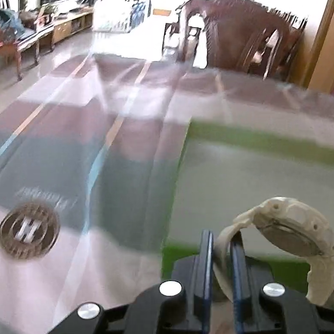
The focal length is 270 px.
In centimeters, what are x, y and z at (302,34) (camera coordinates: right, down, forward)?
(127.6, -133.9, 212.8)

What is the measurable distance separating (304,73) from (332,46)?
0.38 meters

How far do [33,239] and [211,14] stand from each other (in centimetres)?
98.8

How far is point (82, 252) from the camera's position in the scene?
0.27 meters

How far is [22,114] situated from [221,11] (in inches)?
32.61

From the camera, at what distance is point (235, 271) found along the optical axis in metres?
0.09

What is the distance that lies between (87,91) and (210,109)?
272mm

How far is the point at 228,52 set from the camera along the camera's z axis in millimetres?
984

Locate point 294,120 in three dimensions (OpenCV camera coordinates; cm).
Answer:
(29.4, -11.0, 55.8)

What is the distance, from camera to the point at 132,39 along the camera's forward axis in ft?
12.85

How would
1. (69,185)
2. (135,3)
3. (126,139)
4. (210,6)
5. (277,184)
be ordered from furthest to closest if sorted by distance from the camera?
(135,3) > (210,6) > (126,139) > (277,184) > (69,185)

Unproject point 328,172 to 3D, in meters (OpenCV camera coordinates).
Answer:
(0.251, 0.008, 0.361)

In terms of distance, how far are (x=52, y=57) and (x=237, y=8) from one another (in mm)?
2921

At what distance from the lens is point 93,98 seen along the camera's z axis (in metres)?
0.50

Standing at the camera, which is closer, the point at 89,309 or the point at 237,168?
the point at 89,309

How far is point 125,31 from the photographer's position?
168.79 inches

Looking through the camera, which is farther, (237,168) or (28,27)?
(28,27)

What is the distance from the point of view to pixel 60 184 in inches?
13.44

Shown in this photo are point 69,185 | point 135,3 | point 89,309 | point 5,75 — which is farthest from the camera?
point 135,3

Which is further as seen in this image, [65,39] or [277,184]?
[65,39]

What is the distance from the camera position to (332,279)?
0.348 ft

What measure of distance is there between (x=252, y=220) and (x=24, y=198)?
0.31m

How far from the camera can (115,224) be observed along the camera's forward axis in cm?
29.7
